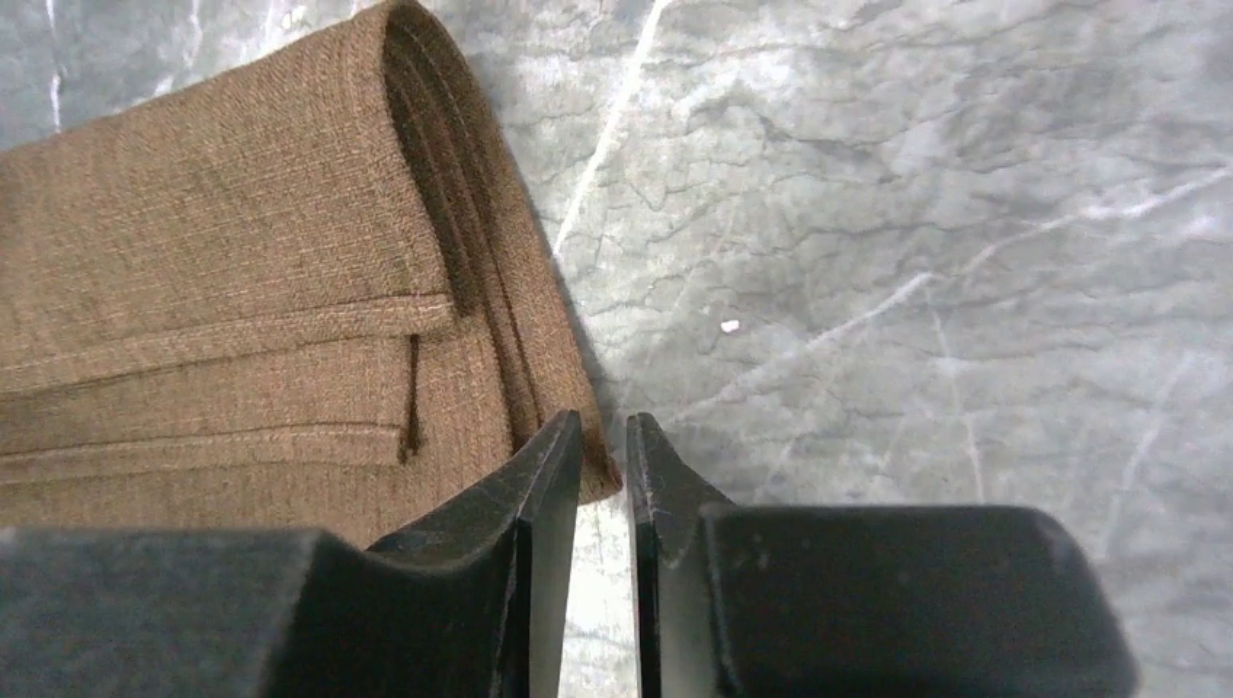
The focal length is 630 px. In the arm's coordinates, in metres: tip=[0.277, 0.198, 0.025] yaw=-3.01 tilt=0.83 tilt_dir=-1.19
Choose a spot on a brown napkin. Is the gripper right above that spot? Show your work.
Brown napkin: pixel (288, 348)
Going straight down, the gripper lands at: (621, 414)
Error right in the image ≈ -0.086 m
Error up in the image ≈ 0.017 m
Image right, in the arm's axes = (cos(yaw), sin(yaw)) = (cos(-3.01), sin(-3.01)) = (-0.991, -0.131)
Image up, in the arm's axes = (-sin(yaw), cos(yaw)) = (0.131, -0.991)
Move = error right × image right + error up × image up = -0.086 × (-0.991, -0.131) + 0.017 × (0.131, -0.991) = (0.087, -0.006) m
Target = tip + move = (0.277, 0.198) + (0.087, -0.006) = (0.364, 0.192) m
Length of the move = √(0.087² + (-0.006)²) = 0.087 m
Lined up (within 0.02 m)? 0.087 ≥ 0.02, so no
